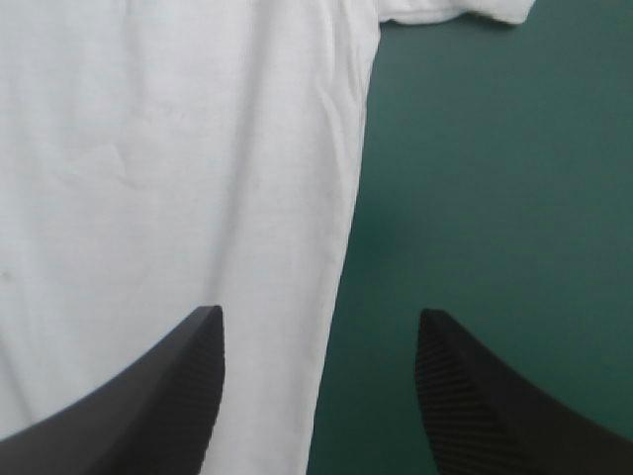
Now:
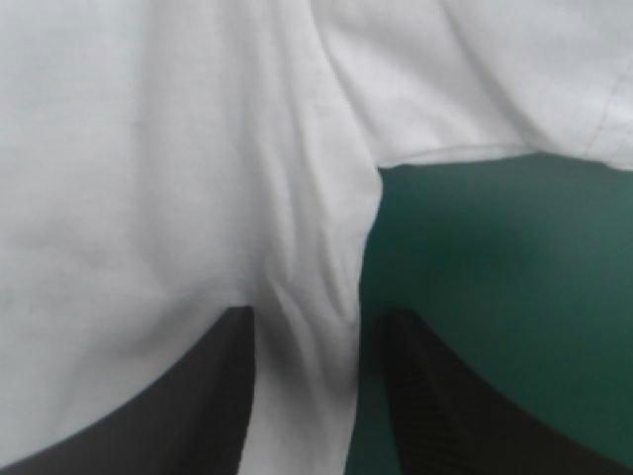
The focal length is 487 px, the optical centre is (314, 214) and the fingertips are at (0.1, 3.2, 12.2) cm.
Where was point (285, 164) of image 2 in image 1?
[331, 14]
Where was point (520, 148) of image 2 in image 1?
[450, 11]
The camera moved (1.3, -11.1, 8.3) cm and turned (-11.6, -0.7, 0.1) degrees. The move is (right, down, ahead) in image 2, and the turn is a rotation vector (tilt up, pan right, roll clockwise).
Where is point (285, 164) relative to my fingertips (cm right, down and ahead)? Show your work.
In image 1: (331, 14)
Lens distortion: small
Without the rotation = (331, 14) rotated by (11.6, 0.7, -0.1) degrees = (339, -114)
Parallax in y = -114 − 164 = -278 px
Pixels from centre = -114 − 214 = -328 px
Depth = (focal length × move down − pixels from centre × move ahead) ÷ parallax = (487 × (-11.1) − (-328) × 8.3) ÷ (-278) = (-5405.7 − (-2722.4)) ÷ (-278) = -2683.3 ÷ (-278) = 9.7 cm
Right of the camera = (x − centre x) × depth ÷ focal length = (285 − 314) × 9.7 ÷ 487 = -0.6 cm
Down from the camera = (y − centre y) × depth ÷ focal length = (164 − 214) × 9.7 ÷ 487 = -1.0 cm
From the fingertips = (right, down, depth) − fingertips = (-0.6, -1.0, 9.7) − (0.1, 3.2, 12.2) = (-0.7, -4.2, -2.5) cm
Would closing now pinch that exact spot? no
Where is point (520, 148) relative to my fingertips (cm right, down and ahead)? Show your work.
In image 1: (450, 11)
Lens distortion: small
Without the rotation = (450, 11) rotated by (11.6, 0.7, -0.1) degrees = (472, -119)
Parallax in y = -119 − 148 = -267 px
Pixels from centre = -119 − 214 = -333 px
Depth = (focal length × move down − pixels from centre × move ahead) ÷ parallax = (487 × (-11.1) − (-333) × 8.3) ÷ (-267) = (-5405.7 − (-2763.9)) ÷ (-267) = -2641.8 ÷ (-267) = 9.9 cm
Right of the camera = (x − centre x) × depth ÷ focal length = (520 − 314) × 9.9 ÷ 487 = 4.2 cm
Down from the camera = (y − centre y) × depth ÷ focal length = (148 − 214) × 9.9 ÷ 487 = -1.3 cm
From the fingertips = (right, down, depth) − fingertips = (4.2, -1.3, 9.9) − (0.1, 3.2, 12.2) = (4.1, -4.5, -2.3) cm
Would closing now pinch that exact spot? no
